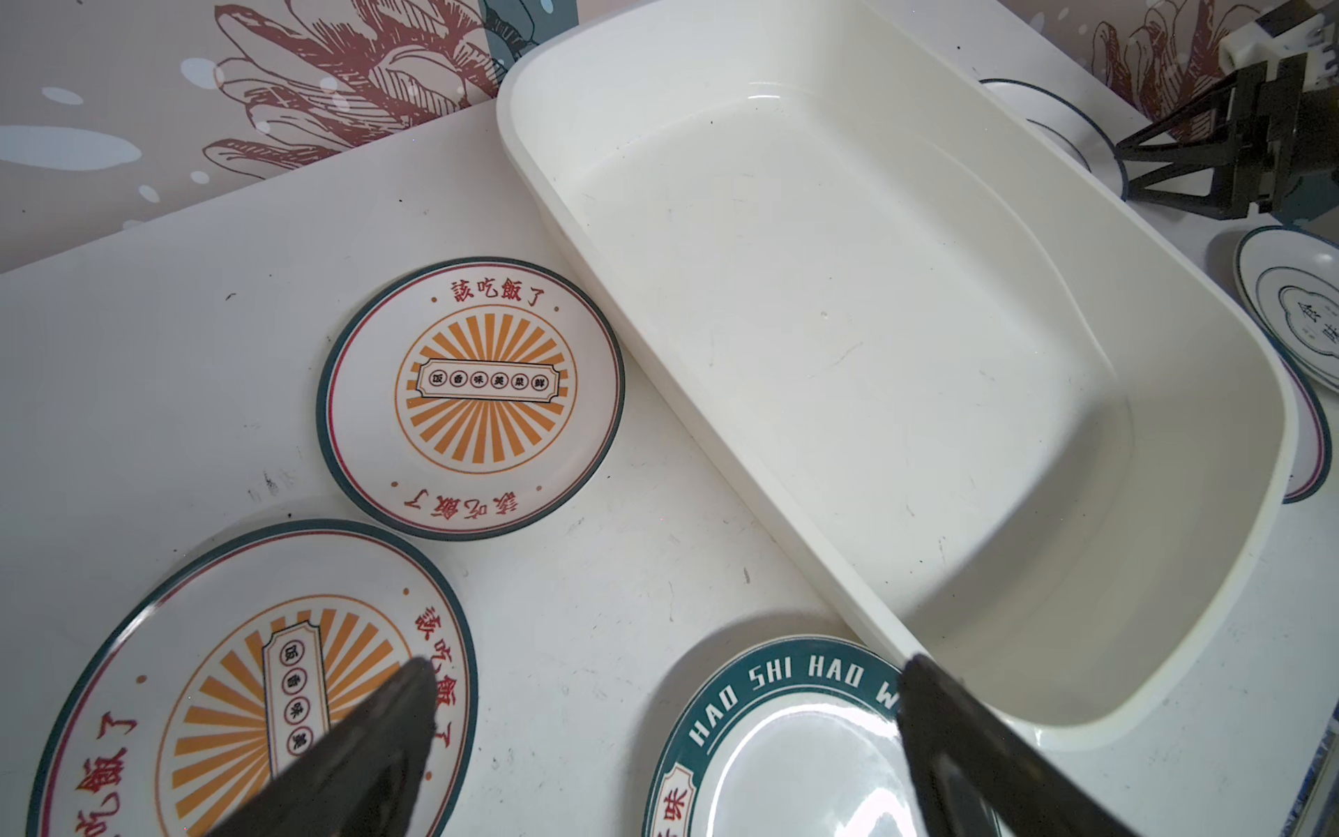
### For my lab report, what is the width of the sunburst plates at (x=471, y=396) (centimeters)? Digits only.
18

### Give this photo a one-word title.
Tableware

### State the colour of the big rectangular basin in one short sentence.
The basin is white.

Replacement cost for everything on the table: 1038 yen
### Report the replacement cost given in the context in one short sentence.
The replacement cost is 1038 yen.

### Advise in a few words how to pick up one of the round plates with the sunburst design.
Grip gently by the rim.

